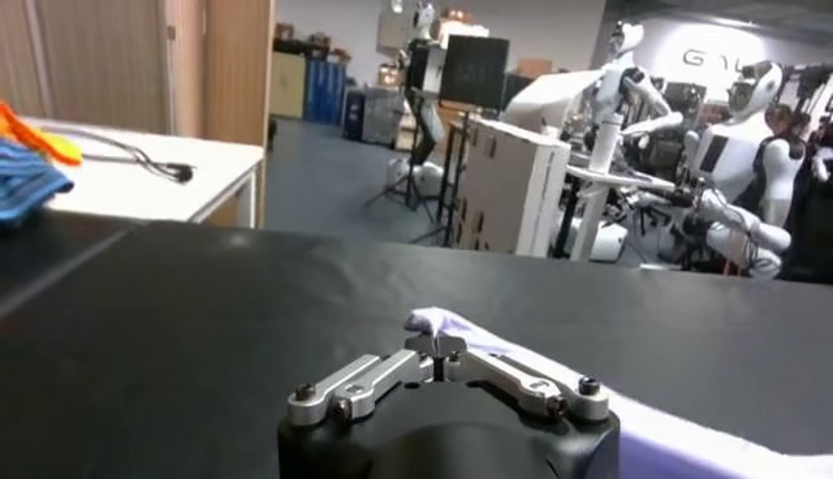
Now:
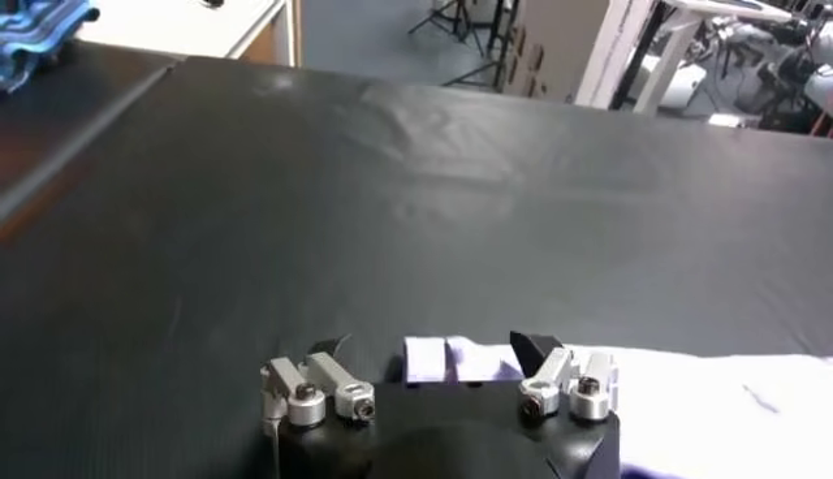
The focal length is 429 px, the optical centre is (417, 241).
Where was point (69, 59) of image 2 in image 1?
[33, 224]
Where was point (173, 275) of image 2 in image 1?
[96, 422]
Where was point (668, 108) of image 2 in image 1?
[599, 260]
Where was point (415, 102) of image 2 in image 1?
[360, 255]
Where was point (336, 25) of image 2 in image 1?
[298, 199]
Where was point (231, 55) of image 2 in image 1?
[193, 219]
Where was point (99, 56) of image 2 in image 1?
[62, 222]
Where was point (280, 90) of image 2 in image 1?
[235, 247]
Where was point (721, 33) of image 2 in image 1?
[629, 199]
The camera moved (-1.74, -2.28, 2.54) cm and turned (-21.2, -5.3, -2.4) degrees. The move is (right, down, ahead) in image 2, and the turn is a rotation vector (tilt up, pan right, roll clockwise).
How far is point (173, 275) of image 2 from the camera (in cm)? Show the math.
Match in image 1: (96, 422)
Lens distortion: small
With the camera's turn undone = (96, 422) rotated by (21.2, 5.3, 2.4) degrees = (171, 238)
Shift in y = 238 - 275 = -37 px
Pixels from centre = 238 - 241 = -3 px
Depth = (focal length * move down - pixels from centre * move ahead) / shift = (429 * (-2.28) - (-3) * 2.54) / (-37) = (-978.12 - (-7.62)) / (-37) = -970.5 / (-37) = 26.2 cm
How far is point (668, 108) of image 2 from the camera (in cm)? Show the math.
Match in image 1: (599, 260)
Lens distortion: small
With the camera's turn undone = (599, 260) rotated by (21.2, 5.3, 2.4) degrees = (662, 103)
Shift in x = 662 - 668 = -6 px, too small to triangulate
Estimated depth ~ 265.9 cm
